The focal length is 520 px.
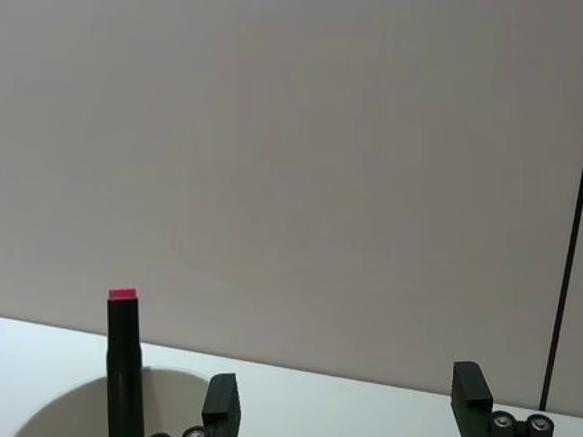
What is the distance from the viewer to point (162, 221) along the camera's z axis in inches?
17.60

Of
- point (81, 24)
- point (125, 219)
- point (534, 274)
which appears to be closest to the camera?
point (534, 274)

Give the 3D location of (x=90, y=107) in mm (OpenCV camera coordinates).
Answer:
(-161, -89, 435)

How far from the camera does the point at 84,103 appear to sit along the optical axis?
436 mm

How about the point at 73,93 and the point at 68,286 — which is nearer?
the point at 73,93

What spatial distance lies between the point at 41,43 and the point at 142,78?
0.304 feet

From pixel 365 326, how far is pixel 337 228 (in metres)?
0.084

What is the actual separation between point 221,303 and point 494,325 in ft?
0.737

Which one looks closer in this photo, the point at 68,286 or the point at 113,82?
the point at 113,82

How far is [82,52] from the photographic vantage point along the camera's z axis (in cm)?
42.0

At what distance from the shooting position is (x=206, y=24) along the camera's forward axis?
37.6 cm

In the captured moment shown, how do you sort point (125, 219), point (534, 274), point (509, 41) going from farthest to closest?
point (125, 219), point (534, 274), point (509, 41)

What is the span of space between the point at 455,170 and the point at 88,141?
297 millimetres

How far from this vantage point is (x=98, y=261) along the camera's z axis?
1.594 ft

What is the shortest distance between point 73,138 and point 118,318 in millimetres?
255

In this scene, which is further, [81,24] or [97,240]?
[97,240]

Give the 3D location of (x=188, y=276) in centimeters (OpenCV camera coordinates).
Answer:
(-8.7, 5.0, 45.6)

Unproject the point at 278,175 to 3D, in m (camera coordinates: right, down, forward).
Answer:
(-0.009, -0.032, 0.395)

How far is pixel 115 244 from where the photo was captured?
0.473 m

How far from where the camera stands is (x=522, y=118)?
12.64 inches

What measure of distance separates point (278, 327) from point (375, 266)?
104 mm

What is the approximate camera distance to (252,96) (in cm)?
38.2

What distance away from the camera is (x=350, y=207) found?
0.383m
